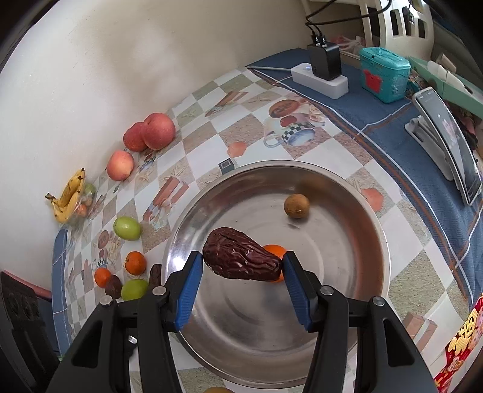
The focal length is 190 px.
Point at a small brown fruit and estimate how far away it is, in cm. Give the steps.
Position in the image: (295, 205)
Opposite edges: (283, 206), (309, 206)
Apparent span = 309 − 283 = 26 px
Actual span ≈ 2.7 cm
Distance from the camera = focal length × actual span ÷ apparent span = 190 × 2.7 ÷ 26 = 19.7 cm
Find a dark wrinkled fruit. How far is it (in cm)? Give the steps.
Position in the image: (230, 253)
Opposite edges: (205, 242), (279, 274)
Apparent span = √((279 − 205)² + (274 − 242)²) = 81 px
Actual span ≈ 5.3 cm
Distance from the camera = focal length × actual span ÷ apparent span = 190 × 5.3 ÷ 81 = 12.4 cm
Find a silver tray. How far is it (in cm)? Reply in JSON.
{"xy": [244, 332], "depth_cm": 16.5}
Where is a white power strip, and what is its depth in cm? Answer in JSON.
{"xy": [336, 88], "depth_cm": 23.3}
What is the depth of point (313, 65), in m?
0.229
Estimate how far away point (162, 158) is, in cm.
33.9
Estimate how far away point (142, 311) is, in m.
0.060
